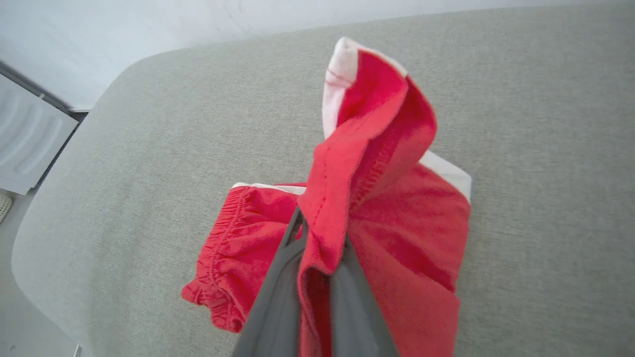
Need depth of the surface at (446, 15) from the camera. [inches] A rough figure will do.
11 inches
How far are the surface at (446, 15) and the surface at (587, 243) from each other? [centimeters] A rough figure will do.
28 centimeters
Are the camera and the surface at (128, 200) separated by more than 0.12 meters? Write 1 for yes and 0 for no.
1
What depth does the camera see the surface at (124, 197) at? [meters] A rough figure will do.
0.30 meters
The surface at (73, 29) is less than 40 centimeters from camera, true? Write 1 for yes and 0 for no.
0
